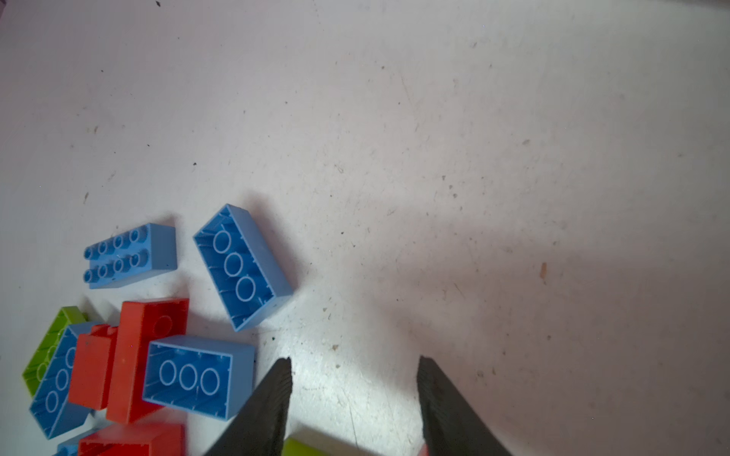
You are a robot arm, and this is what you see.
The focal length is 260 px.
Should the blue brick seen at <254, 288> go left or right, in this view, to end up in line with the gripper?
right
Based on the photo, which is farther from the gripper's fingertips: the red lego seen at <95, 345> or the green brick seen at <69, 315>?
green brick
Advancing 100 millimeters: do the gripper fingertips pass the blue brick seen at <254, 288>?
Yes.
